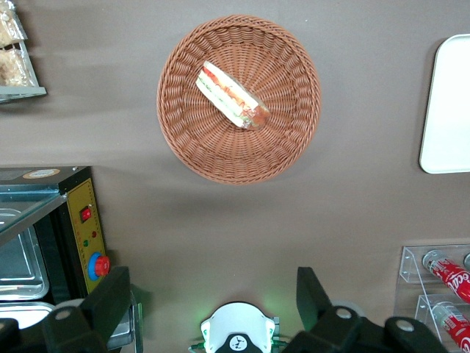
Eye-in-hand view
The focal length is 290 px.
In the eye-in-hand camera, how far vertically is the sandwich near column 232, row 95 from the gripper's approach line? Up: 0.136 m.
In the eye-in-hand camera, how far vertically is the basket near column 293, row 151 from the gripper's approach line? Up: 0.044 m.
if the hand moves 0.2 m straight ahead, does it still fall short of the basket near column 293, row 151 Yes.
Find the left/right offset of the basket near column 293, row 151 relative to the tips of the gripper. Right: 0.121 m.
Which side of the fingers is the sandwich near column 232, row 95 on, and how far over? Right: 0.007 m.
How far past the fingertips, in the pointing direction, is the sandwich near column 232, row 95? 0.320 m.
